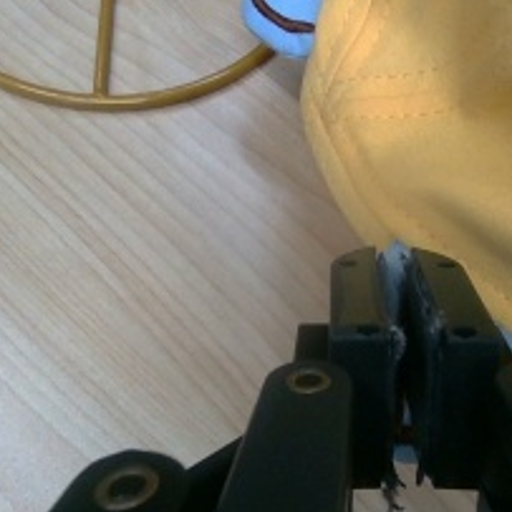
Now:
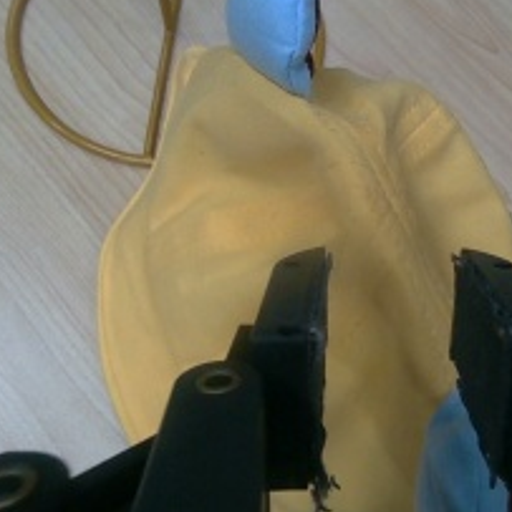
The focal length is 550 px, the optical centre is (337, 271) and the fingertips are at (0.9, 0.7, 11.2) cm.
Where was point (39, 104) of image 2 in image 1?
out of view
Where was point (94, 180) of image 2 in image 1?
[28, 129]
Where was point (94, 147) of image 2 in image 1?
[24, 87]
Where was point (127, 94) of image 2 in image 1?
[63, 21]
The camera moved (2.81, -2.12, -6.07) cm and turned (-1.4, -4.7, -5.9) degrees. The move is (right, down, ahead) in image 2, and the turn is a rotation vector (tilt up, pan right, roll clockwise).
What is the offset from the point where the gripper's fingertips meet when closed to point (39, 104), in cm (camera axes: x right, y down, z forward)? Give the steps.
In image 1: out of view, so can't triangulate
Depth by eye ≈ 26.4 cm
Right of the camera = (x - centre x) × depth / focal length = (39 - 337) × 26.4 / 550 = -14.3 cm
Down from the camera = (y - centre y) × depth / focal length = (104 - 271) × 26.4 / 550 = -8.0 cm
From the fingertips = (right, down, depth) - fingertips = (-14.3, -8.0, 26.4) - (0.9, 0.7, 11.2) = (-15.2, -8.7, 15.2) cm
Between the fingers? no
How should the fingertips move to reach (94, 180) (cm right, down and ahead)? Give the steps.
In image 1: (28, 129)
Lens distortion: small
Without the rotation = (28, 129) rotated by (1.4, 4.7, 5.9) degrees = (99, 93)
Parallax in y = 93 - 180 = -87 px
Pixels from centre = 93 - 271 = -178 px
Depth = (focal length × move down - pixels from centre × move ahead) / parallax = (550 × (-2.12) - (-178) × (-6.07)) / (-87) = (-1166 - 1080.46) / (-87) = -2246.46 / (-87) = 25.8 cm
Right of the camera = (x - centre x) × depth / focal length = (94 - 337) × 25.8 / 550 = -11.4 cm
Down from the camera = (y - centre y) × depth / focal length = (180 - 271) × 25.8 / 550 = -4.3 cm
From the fingertips = (right, down, depth) - fingertips = (-11.4, -4.3, 25.8) - (0.9, 0.7, 11.2) = (-12.3, -5.0, 14.6) cm
Between the fingers? no
